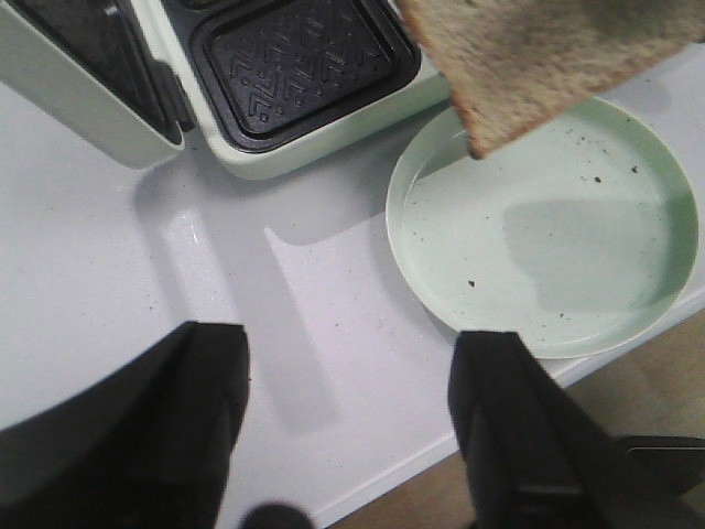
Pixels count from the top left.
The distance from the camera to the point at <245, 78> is 0.361 m.
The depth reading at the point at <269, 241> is 0.372 m.
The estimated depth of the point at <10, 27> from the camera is 0.197 m.
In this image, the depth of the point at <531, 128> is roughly 0.226 m.
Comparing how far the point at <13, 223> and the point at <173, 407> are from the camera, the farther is the point at <13, 223>.
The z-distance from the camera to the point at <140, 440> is 0.079 m.
